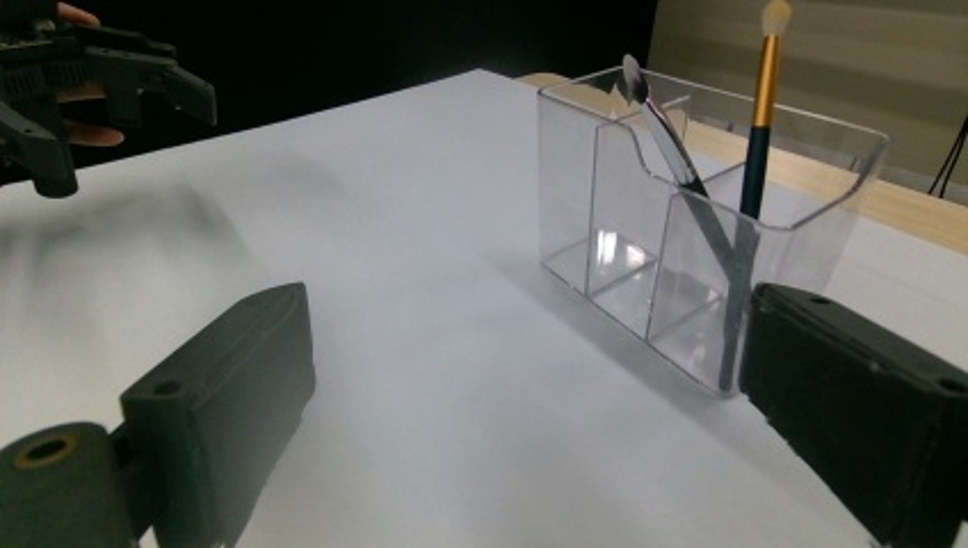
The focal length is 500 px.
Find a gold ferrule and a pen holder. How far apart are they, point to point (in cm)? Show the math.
Gold ferrule: pixel (770, 42), depth ~ 19.2 cm
Pen holder: pixel (649, 245), depth ~ 20.3 cm
Gap in the image plane ~ 9.0 cm
Depth gap = 20.3 - 19.2 = 1.1 cm
Total distance = sqrt(gap in the image plane**2 + depth gap**2) = sqrt(9.0**2 + 1.1**2) = 9.1 cm
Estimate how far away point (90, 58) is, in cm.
29.6
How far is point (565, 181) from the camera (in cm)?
23.7
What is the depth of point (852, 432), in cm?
7.1
